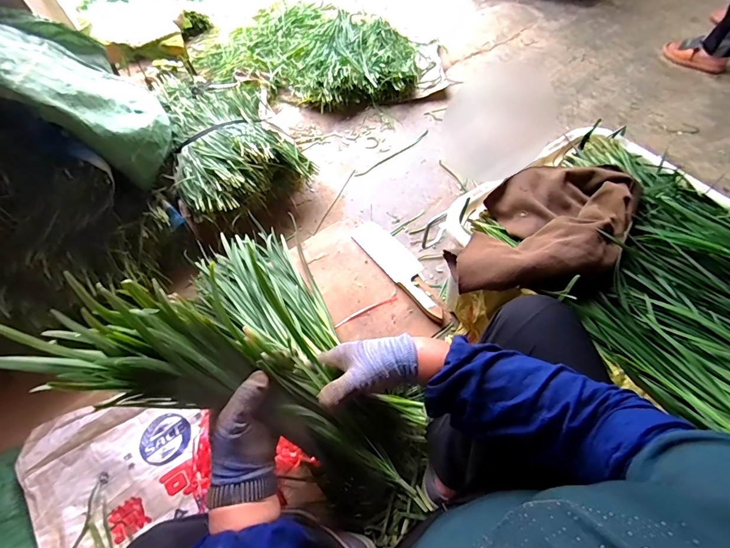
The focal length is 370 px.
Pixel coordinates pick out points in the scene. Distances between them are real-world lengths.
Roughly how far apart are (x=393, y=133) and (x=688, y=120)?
109.5cm

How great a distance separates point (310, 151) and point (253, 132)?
310 mm

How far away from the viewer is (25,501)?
82.4 centimetres

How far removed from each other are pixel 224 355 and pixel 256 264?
1.402 feet

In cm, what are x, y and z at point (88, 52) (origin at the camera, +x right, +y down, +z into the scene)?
(-82.0, -65.6, 109.8)

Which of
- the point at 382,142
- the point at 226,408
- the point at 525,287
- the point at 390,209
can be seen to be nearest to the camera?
the point at 226,408

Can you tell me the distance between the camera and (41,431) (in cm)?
85.8

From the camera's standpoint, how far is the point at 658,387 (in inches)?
20.73

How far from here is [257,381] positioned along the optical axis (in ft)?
1.27

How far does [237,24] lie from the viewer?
1.80m

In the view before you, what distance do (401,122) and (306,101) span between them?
0.39m

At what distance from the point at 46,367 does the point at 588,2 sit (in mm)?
2622

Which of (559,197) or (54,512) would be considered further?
(54,512)

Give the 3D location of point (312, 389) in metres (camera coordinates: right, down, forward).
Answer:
(-0.060, 0.132, 0.423)

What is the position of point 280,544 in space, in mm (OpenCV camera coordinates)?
(-79, 254, 348)

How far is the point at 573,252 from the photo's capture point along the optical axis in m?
0.62

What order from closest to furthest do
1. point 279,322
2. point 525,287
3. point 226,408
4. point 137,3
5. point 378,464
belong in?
point 226,408 → point 378,464 → point 525,287 → point 279,322 → point 137,3

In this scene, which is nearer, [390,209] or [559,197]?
[559,197]

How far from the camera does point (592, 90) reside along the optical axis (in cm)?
150.1

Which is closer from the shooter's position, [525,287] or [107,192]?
[525,287]

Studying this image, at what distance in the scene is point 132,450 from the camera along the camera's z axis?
85.7 cm

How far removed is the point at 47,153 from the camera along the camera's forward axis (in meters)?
0.82

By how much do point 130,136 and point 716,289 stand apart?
4.133 feet
